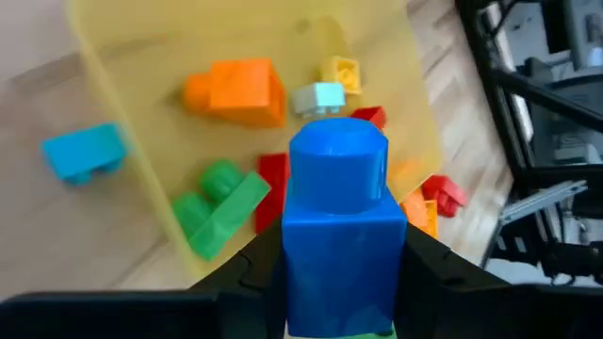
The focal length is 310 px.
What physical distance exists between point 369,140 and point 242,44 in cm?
20.3

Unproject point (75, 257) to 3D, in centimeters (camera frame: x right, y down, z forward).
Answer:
(-12.9, 4.8, 17.0)

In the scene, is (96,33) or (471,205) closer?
(96,33)

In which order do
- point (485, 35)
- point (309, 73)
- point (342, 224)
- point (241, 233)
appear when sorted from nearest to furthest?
1. point (342, 224)
2. point (241, 233)
3. point (309, 73)
4. point (485, 35)

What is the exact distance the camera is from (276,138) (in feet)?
0.849

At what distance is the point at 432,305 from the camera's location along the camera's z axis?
0.061 metres

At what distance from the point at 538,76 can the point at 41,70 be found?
206.2 centimetres

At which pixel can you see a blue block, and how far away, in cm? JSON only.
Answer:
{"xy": [335, 226], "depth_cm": 7.4}

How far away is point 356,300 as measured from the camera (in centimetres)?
8.1

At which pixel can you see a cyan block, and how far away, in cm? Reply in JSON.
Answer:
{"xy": [85, 150], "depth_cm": 14.9}

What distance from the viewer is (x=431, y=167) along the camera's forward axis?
0.296 m

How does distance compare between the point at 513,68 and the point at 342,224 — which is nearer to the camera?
the point at 342,224

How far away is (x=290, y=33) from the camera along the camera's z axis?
0.274 metres

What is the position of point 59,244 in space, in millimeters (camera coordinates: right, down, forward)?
(-135, 40, 166)

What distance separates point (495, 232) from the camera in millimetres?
536

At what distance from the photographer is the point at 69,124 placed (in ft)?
0.563

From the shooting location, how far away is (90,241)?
17.5cm

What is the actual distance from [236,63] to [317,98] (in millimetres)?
77

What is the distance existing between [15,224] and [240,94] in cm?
13.6
